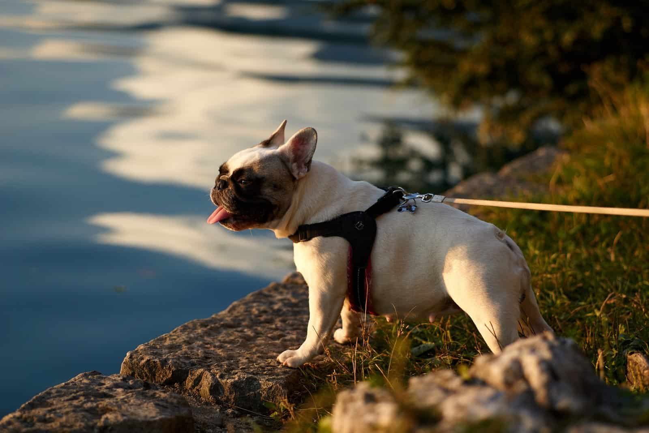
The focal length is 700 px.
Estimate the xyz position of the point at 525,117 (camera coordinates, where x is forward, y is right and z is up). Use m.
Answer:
(9.31, 2.68, 1.32)

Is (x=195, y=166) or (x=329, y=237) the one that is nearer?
(x=329, y=237)

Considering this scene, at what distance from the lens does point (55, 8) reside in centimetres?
1642

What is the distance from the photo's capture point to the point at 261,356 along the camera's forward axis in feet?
11.4

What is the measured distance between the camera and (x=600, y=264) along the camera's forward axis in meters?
4.49

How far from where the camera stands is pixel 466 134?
990 centimetres

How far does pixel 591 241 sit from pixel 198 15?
1464 cm

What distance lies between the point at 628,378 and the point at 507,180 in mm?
3727

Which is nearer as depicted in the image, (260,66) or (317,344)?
(317,344)

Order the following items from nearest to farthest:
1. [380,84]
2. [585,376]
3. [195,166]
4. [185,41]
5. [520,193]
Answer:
[585,376], [520,193], [195,166], [380,84], [185,41]

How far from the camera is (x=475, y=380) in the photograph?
176cm

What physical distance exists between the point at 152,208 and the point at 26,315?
196 cm

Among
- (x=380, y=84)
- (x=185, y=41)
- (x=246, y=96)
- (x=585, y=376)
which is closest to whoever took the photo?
(x=585, y=376)

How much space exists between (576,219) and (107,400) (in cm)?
365

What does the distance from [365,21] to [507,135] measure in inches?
416

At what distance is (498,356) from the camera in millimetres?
1845

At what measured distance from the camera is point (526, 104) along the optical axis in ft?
31.0

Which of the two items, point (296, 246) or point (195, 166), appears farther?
point (195, 166)

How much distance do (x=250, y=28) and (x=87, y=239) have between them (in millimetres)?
11910

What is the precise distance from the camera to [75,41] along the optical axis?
41.9ft

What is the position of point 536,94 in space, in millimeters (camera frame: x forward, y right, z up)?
(9234, 2793, 1609)

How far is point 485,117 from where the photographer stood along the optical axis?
9.67m

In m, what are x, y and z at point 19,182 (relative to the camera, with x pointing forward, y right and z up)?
(6.53, -2.84, 0.32)
